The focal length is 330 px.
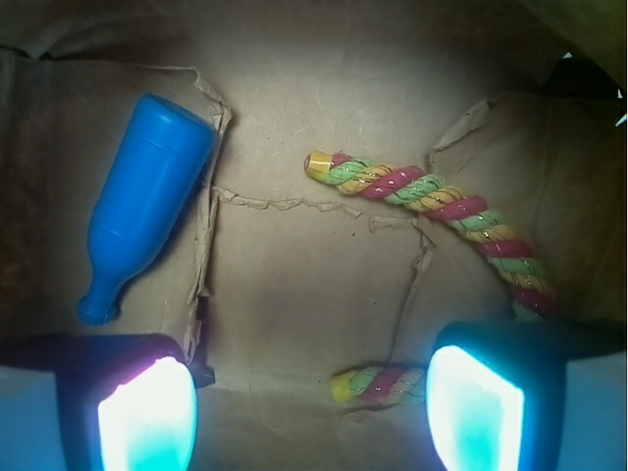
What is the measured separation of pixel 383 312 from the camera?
16.3 cm

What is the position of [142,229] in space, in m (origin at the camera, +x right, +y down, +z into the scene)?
(-0.069, -0.005, 0.142)

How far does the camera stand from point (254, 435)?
6.87 inches

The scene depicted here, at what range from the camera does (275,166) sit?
159 millimetres

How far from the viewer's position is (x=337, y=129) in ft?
0.497

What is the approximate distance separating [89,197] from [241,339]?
0.356 ft

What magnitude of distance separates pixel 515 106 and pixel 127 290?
214 millimetres

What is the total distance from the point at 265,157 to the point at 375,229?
0.064m

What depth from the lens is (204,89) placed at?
151 millimetres

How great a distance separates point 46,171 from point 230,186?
0.324ft

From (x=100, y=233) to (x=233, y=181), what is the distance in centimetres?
6.5

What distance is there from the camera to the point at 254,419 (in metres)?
0.174

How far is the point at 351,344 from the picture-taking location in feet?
0.550

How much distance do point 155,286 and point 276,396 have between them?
0.088 metres

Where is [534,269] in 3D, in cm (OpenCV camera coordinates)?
(10.4, 1.3, 13.7)

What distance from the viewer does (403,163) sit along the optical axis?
0.487 ft

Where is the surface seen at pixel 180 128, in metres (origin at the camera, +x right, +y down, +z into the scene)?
(-0.048, -0.045, 0.129)

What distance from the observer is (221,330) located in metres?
0.173
